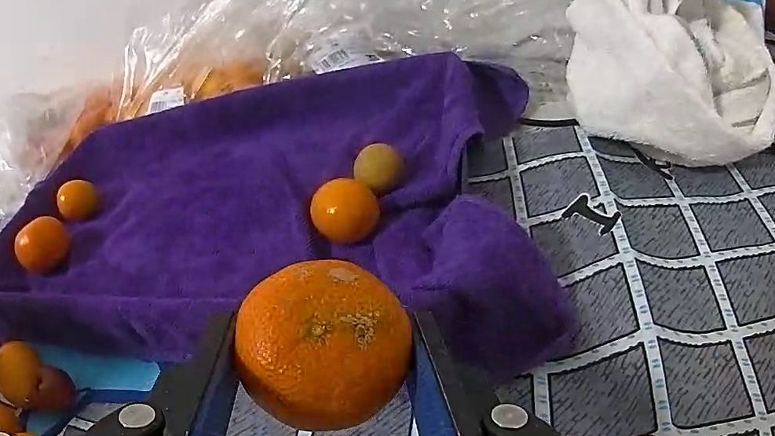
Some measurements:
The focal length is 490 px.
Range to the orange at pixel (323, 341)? ~99 mm
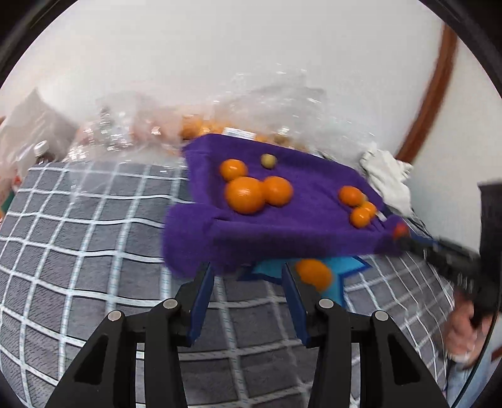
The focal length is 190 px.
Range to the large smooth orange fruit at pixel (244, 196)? ~193 mm
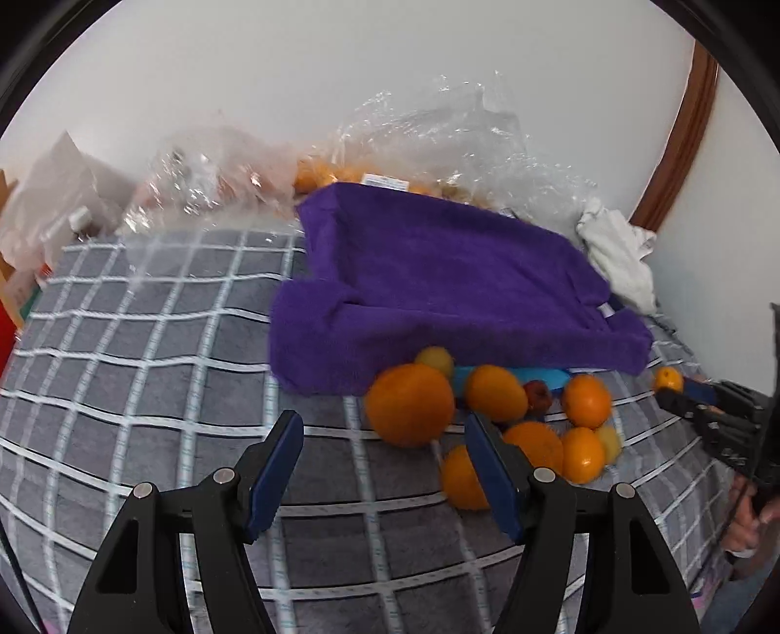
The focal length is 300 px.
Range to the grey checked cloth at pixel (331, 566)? ~97 mm
